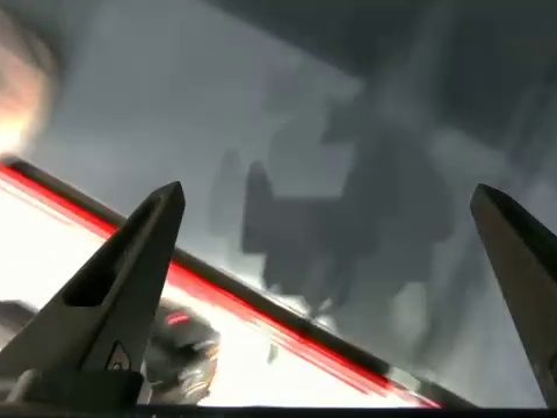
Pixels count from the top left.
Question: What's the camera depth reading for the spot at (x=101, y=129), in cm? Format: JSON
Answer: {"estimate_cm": 23.0}

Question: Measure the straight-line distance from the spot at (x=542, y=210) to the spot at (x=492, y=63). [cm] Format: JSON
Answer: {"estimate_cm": 8.7}

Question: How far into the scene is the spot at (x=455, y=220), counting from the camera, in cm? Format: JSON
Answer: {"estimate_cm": 20.4}

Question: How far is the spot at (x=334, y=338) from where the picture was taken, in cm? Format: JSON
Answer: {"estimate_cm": 20.8}

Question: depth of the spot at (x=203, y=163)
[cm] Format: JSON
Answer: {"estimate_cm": 22.2}

